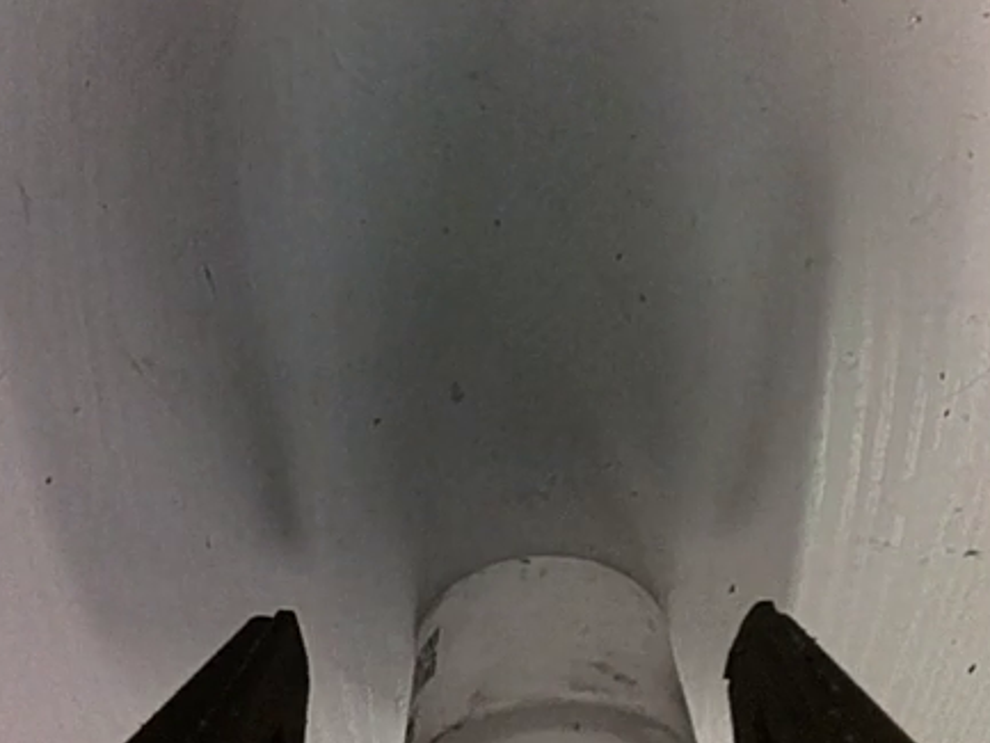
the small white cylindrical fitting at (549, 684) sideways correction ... 0.2 cm to the right
